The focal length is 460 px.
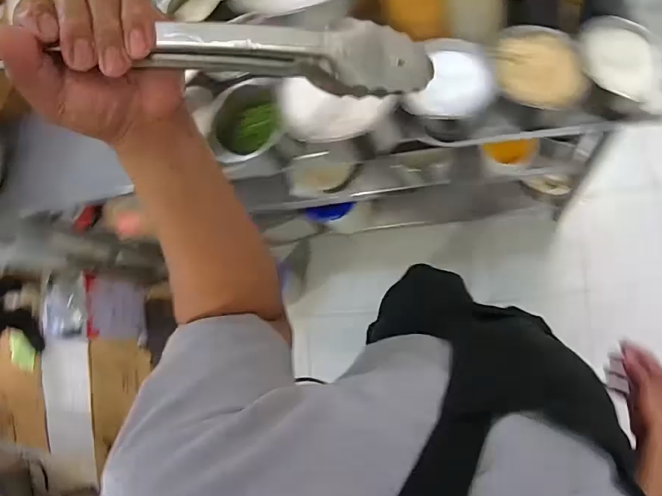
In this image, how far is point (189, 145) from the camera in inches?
11.08

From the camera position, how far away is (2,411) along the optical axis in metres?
1.82

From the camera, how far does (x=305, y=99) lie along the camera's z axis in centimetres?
53.9

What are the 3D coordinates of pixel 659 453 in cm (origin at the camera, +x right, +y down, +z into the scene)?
(37.7, 25.6, 39.4)

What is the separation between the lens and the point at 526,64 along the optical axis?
0.48 m

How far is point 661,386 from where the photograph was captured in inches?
17.35

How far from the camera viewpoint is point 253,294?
1.221 feet

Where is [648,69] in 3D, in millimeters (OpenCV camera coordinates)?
(415, -228, 460)

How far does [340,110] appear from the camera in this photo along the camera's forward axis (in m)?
0.53

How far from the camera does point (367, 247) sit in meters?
1.50

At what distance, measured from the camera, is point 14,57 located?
0.17 m

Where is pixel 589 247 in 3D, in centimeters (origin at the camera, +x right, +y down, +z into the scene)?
(77.8, 1.2, 122.4)
